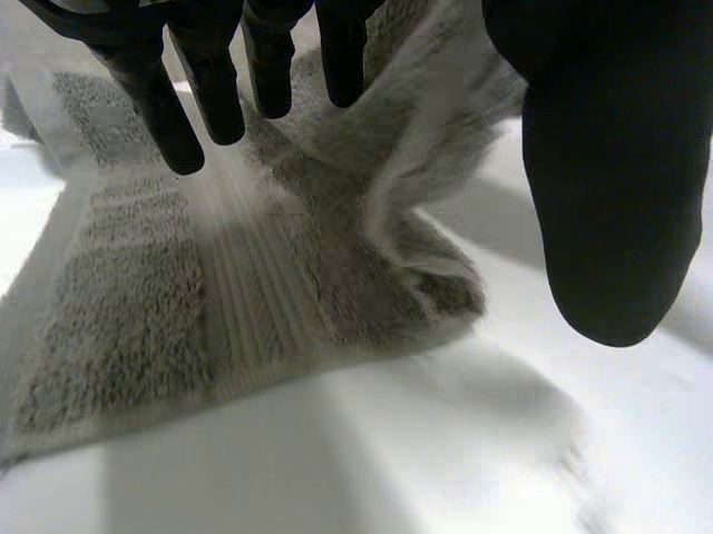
[request] Along the viewing direction, how far away is the surface at (501, 392)?
Options: 6.1 in | 3.5 in
[reply] 6.1 in
[request] Tell me if the surface at (389, 303) is farther away than the surface at (453, 486).
Options: No | Yes
[reply] Yes
[request] What's the range from the camera to the surface at (477, 437)?
Options: 9.7 in | 5.6 in
[reply] 5.6 in
[request] what is distance of the surface at (175, 325) to the camera
Options: 4.1 in | 9.9 in | 6.4 in
[reply] 6.4 in
[request] Length of the straight line joining the surface at (513, 483) and the surface at (501, 392)?
Options: 7.7 in | 1.2 in | 2.3 in | 4.2 in
[reply] 1.2 in
